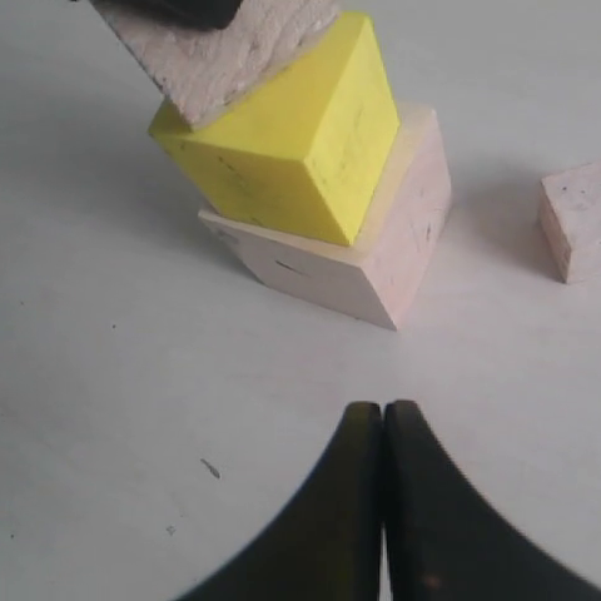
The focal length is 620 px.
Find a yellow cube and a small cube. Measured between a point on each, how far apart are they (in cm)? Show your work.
Yellow cube: at (292, 162), depth ≈ 18.9 cm
Small cube: at (600, 218), depth ≈ 26.5 cm
Gap across the image ≈ 12.2 cm
Depth gap = 26.5 - 18.9 = 7.6 cm
Total distance = sqrt(gap across the image^2 + depth gap^2) = sqrt(12.2^2 + 7.6^2) = 14.4 cm
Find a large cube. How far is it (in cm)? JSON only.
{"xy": [367, 281], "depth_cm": 25.1}
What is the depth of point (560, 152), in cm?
32.8
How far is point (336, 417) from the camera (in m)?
0.297
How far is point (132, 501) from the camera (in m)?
0.304
